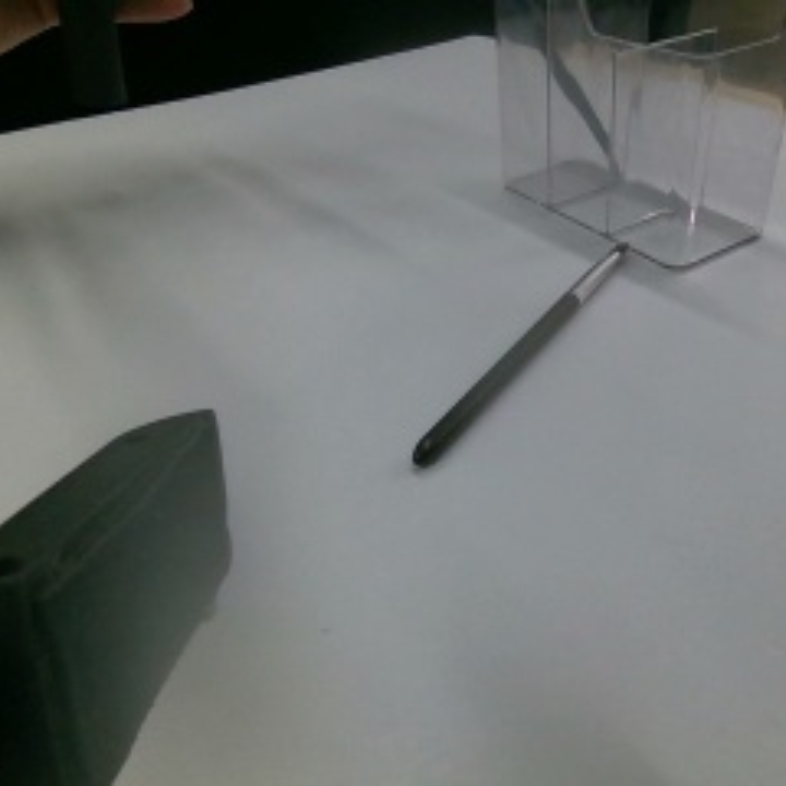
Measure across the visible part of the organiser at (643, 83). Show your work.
Real size ~ 13.1 cm
Edges: (502, 134), (781, 134)
Size in pixels = 781 - 502 = 279 px
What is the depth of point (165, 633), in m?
0.07
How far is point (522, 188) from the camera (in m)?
0.36
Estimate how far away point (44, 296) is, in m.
0.31
